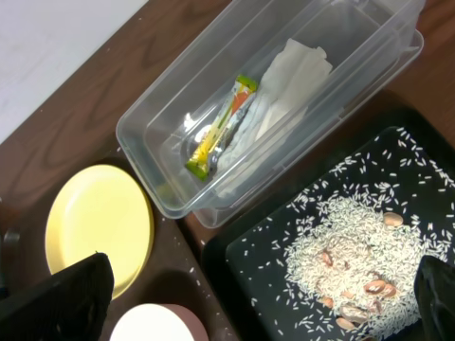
Which way and how far, horizontally and vertically, to line the fingers up with the black tray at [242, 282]?
[A] right 2.2 centimeters, then up 19.6 centimeters [B] right 2.2 centimeters, then down 19.6 centimeters [C] left 2.2 centimeters, then up 19.6 centimeters [D] left 2.2 centimeters, then down 19.6 centimeters

[D]

How big is the gap between the gripper tips and the pale-yellow plate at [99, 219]?
[A] 80.9 centimeters [B] 41.4 centimeters

[B]

how far ahead of the gripper tips is the black tray along its axis
[A] 7.1 centimeters [B] 11.8 centimeters [C] 19.7 centimeters [D] 4.3 centimeters

[C]

